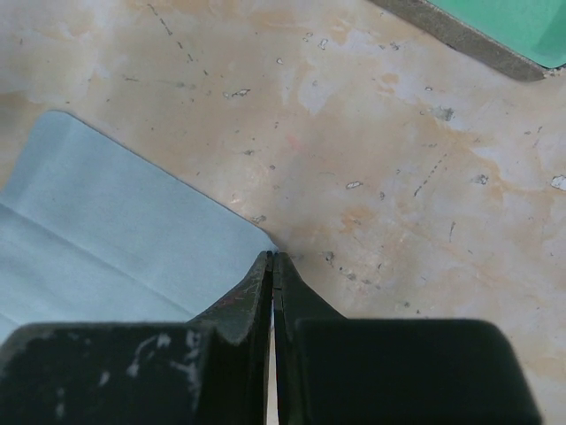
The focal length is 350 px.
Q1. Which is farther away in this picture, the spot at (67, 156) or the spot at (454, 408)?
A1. The spot at (67, 156).

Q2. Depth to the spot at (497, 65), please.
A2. 13 centimetres.

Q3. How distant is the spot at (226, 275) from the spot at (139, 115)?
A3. 8 centimetres.

